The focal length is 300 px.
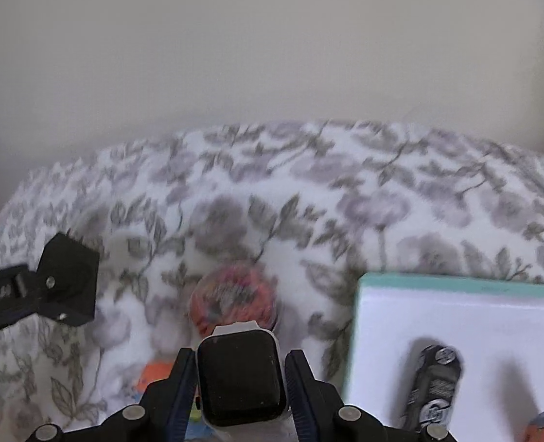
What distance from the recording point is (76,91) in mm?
453

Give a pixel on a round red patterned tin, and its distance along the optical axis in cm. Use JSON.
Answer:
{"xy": [232, 295], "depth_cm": 22.4}

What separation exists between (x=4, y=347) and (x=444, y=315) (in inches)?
20.70

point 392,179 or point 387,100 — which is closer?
point 392,179

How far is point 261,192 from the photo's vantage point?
1.061ft

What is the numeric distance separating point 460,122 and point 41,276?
18.27 inches

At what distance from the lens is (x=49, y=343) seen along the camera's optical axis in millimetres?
258

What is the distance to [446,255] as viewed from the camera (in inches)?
9.16

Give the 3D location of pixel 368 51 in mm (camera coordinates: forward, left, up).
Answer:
(318, -123, 216)

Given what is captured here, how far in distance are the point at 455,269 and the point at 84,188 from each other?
54.6 cm

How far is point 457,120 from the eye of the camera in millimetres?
335

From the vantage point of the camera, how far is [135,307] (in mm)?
263

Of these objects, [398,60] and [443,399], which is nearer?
[443,399]

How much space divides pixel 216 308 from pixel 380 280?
0.408ft

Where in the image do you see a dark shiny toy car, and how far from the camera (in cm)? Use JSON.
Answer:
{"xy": [434, 385], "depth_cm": 14.5}

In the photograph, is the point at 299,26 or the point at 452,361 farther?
the point at 299,26

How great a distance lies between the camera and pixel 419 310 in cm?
20.5

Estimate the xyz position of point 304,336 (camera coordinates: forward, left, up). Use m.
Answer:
(0.215, -0.026, -0.086)

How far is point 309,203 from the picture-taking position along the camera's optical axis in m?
0.300

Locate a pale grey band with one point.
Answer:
(251,434)
